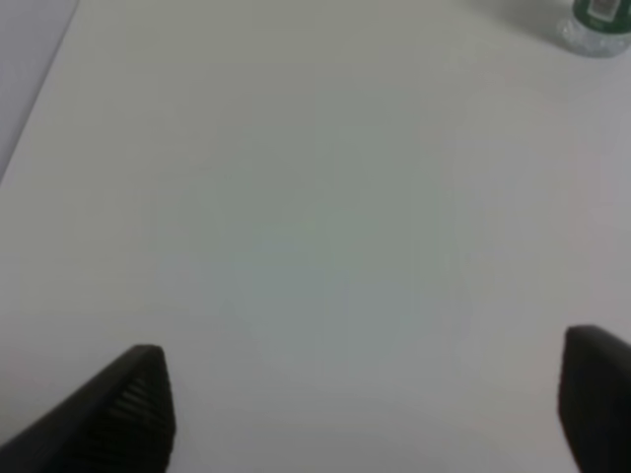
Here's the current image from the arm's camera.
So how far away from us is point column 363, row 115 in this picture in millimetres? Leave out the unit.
473
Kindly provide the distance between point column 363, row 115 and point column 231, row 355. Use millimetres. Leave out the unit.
225
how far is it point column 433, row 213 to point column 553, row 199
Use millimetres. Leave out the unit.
81
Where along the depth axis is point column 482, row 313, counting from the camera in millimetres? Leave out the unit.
352
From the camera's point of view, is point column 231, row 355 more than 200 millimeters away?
yes
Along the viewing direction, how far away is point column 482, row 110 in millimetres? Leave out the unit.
468
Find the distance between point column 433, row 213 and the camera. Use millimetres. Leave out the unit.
403
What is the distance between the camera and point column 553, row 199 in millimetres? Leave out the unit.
405
